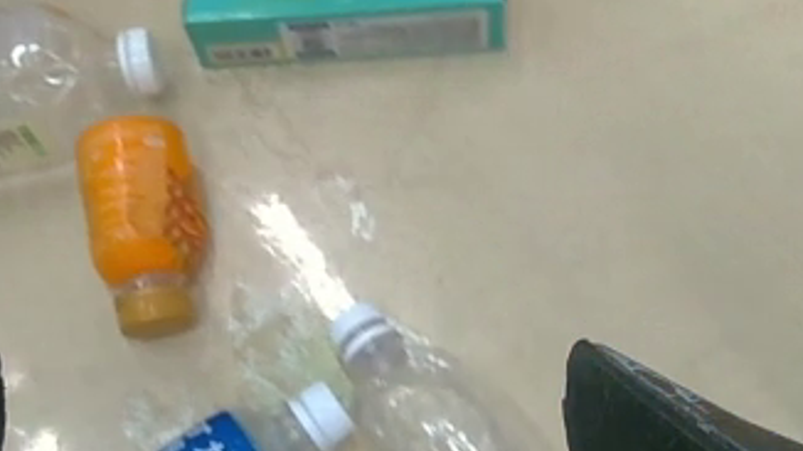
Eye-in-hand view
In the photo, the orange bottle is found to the left of the gripper.
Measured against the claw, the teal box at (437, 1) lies right.
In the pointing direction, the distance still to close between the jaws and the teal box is 372 mm.
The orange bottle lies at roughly 522 mm from the camera.
